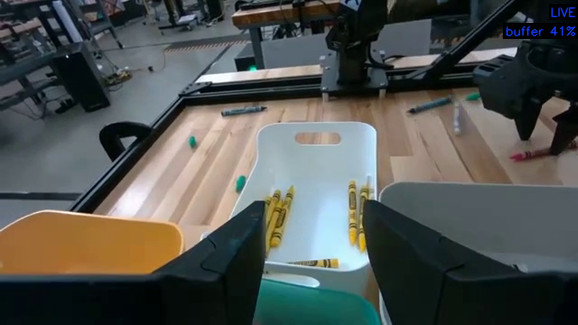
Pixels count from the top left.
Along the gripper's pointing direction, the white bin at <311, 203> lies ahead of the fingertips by 228 millimeters.
